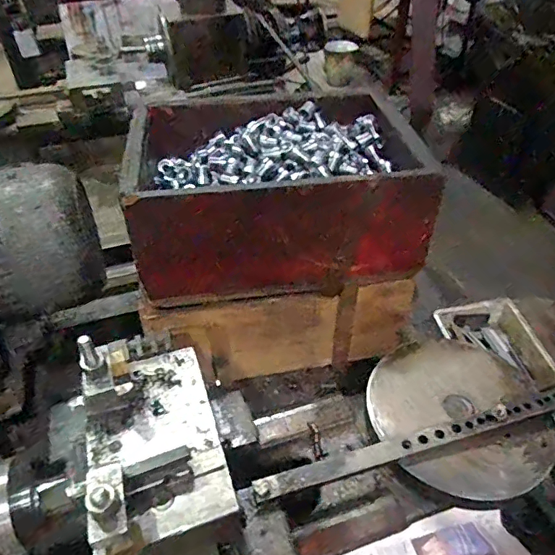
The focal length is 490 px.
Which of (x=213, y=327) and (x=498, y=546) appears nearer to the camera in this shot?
(x=498, y=546)

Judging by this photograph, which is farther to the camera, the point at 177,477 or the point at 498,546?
the point at 498,546

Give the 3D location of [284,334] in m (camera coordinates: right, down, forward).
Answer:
(0.010, 0.077, 0.673)

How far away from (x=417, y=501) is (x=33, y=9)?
2.70 metres

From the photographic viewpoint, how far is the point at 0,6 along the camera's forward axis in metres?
2.25

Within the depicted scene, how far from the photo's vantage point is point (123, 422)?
1.479ft

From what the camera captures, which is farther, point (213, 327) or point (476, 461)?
point (213, 327)

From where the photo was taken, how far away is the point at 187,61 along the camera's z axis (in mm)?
1187

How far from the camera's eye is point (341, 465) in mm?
460

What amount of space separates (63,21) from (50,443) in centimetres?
239.9

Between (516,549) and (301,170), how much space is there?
0.48m

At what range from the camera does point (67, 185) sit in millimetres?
607

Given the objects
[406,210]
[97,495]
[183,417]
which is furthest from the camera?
[406,210]

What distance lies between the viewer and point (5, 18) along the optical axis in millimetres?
2282

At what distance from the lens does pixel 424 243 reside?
0.59 meters

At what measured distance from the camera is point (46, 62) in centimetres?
243.6

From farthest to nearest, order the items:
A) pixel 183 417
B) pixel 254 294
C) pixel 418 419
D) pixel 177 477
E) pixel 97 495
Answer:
pixel 254 294, pixel 418 419, pixel 183 417, pixel 177 477, pixel 97 495

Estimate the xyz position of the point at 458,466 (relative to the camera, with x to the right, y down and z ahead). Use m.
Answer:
(0.173, 0.180, 0.469)

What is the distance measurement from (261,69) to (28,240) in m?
0.83

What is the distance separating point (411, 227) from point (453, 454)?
25.0cm

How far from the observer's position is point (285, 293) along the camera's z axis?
63.4 centimetres

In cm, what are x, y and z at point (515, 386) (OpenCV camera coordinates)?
(26.1, 12.0, 54.1)
